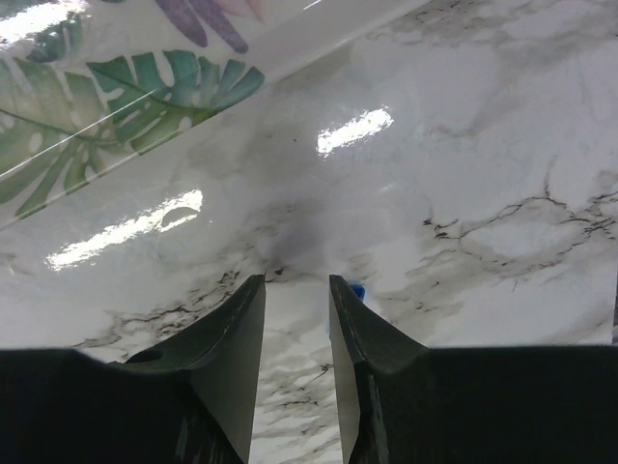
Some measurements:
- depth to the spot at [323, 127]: 13.4 cm.
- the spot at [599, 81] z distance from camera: 14.0 cm.
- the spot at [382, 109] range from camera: 13.3 cm.
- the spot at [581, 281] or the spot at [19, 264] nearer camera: The spot at [19, 264].
